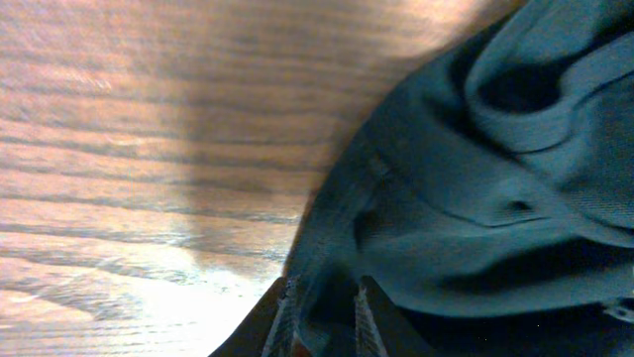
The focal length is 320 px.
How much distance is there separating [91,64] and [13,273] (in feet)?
0.272

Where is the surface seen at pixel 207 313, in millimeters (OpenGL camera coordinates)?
(-45, -55, -130)

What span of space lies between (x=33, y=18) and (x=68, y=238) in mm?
80

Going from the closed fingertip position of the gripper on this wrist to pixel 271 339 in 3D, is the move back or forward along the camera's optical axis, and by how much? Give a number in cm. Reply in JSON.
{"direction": "back", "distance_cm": 3.0}

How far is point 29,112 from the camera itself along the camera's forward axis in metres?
0.115

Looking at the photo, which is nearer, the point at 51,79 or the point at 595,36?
the point at 51,79

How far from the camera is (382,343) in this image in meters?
0.060

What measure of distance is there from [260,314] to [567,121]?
0.464 ft

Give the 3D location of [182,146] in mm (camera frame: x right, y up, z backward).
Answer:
(-52, 12, -123)

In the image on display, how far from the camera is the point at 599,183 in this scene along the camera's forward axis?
140 millimetres

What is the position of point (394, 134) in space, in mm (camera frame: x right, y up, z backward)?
(30, 18, -130)

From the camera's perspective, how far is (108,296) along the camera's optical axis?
0.407 feet

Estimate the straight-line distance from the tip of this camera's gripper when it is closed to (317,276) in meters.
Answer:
0.034

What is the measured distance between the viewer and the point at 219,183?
12.6cm

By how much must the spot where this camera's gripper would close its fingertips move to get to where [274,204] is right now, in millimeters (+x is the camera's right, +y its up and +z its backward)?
(-17, 23, -34)

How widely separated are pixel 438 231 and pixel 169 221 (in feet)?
0.352

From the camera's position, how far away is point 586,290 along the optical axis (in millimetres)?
146

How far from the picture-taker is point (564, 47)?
0.439 feet

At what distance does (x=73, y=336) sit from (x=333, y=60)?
0.486 ft

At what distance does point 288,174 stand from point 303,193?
10 millimetres

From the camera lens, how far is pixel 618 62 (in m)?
0.136

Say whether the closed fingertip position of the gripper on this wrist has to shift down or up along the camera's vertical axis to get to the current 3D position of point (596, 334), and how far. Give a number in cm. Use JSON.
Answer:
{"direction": "down", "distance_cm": 3.7}

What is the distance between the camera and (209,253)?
0.419 feet
